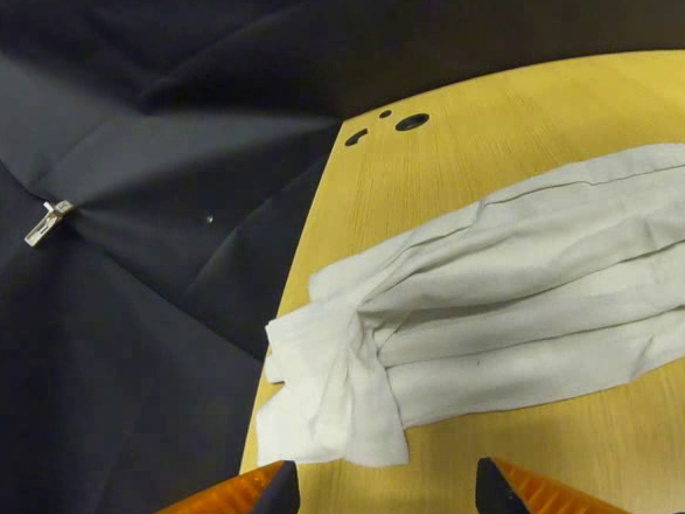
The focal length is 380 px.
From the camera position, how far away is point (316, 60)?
0.526m

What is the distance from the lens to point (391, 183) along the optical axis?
422 millimetres

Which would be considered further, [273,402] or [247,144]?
[247,144]

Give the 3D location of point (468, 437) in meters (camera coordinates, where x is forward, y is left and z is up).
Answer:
(0.177, -0.069, -0.114)

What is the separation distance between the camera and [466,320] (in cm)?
21.7

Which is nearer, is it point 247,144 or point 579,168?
point 579,168

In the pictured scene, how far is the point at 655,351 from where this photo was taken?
14.4 centimetres

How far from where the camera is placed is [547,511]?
0.242 ft

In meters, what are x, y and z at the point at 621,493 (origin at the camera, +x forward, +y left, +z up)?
(0.105, -0.131, -0.125)

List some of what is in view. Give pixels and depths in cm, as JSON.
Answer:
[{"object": "trousers", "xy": [593, 269], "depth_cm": 19.2}]

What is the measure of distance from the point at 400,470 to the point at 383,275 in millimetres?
160

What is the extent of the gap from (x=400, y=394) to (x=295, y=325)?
0.118m

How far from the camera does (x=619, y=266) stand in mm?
185

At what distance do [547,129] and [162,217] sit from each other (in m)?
0.633

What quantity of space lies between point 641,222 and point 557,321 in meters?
0.096

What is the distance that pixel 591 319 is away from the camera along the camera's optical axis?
0.575 feet

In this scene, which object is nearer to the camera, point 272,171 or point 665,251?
point 665,251

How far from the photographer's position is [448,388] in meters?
0.199
